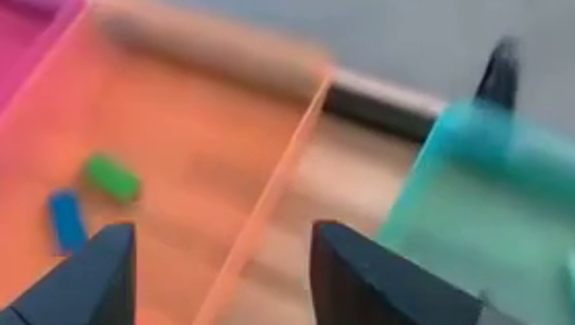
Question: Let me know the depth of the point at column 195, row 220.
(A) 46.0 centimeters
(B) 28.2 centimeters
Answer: A

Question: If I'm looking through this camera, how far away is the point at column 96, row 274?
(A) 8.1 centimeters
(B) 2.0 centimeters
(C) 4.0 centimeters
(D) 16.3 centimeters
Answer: A

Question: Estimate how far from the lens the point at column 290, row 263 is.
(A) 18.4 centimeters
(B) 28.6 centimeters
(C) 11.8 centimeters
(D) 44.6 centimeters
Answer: D

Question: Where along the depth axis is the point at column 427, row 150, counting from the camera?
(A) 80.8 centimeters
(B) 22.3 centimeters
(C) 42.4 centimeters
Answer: C

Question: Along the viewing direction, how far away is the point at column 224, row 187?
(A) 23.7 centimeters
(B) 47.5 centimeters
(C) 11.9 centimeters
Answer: B

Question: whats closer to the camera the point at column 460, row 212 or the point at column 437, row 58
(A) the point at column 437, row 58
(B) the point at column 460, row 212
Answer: B

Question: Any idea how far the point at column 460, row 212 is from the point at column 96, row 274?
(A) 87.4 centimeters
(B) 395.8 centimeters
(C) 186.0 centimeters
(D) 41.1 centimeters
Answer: D

